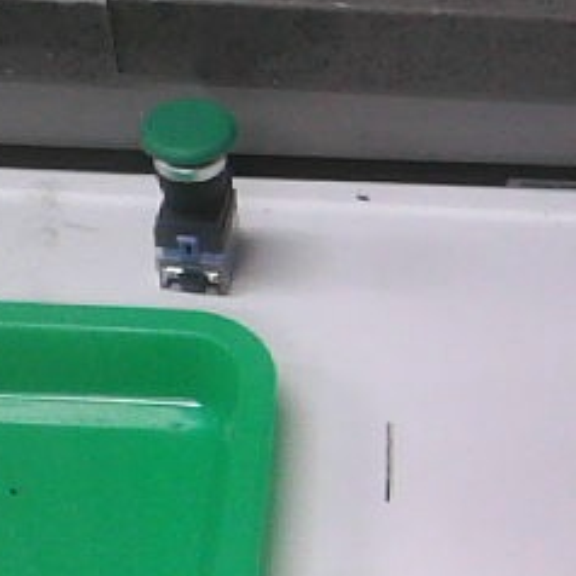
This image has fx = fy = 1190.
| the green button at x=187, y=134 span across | 36 mm |
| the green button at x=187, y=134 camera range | 465 mm |
